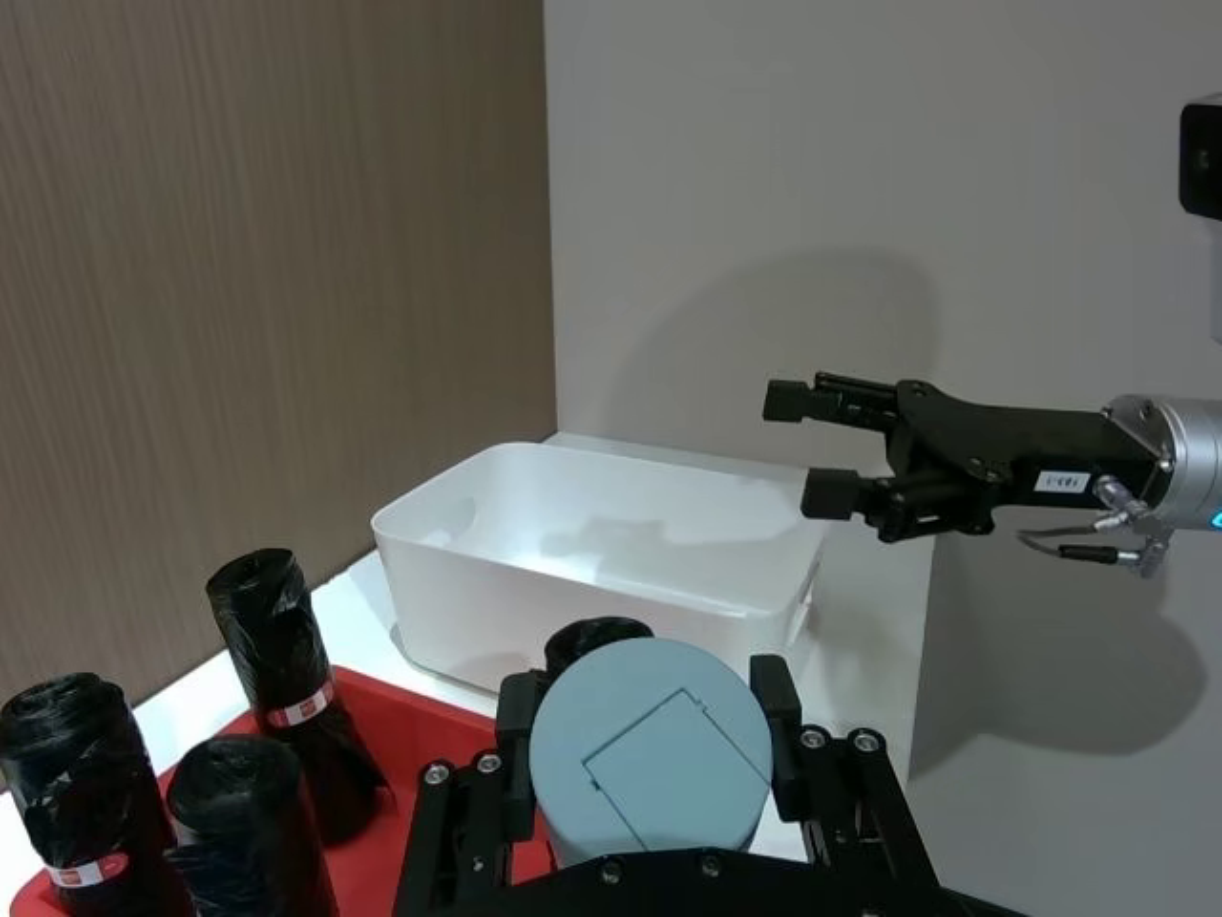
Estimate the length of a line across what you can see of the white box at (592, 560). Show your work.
Actual size ~ 32.9 cm
Edges: (389, 573), (820, 546)
Size in pixels = sqrt((820 - 389)**2 + (573 - 546)**2) = 432 px
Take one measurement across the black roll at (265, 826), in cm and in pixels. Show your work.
Actual size ~ 4.5 cm
Edges: (176, 826), (316, 826)
Size in pixels = 316 - 176 = 140 px
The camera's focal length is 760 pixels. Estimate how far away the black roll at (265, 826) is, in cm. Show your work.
Depth = focal length * actual size / size in pixels = 760 * 4.5 / 140 = 24.4 cm
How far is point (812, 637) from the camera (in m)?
0.600
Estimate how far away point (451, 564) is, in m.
0.489
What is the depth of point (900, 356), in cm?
81.8
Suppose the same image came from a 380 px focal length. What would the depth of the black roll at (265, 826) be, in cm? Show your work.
Depth = focal length * actual size / size in pixels = 380 * 4.5 / 140 = 12.2 cm
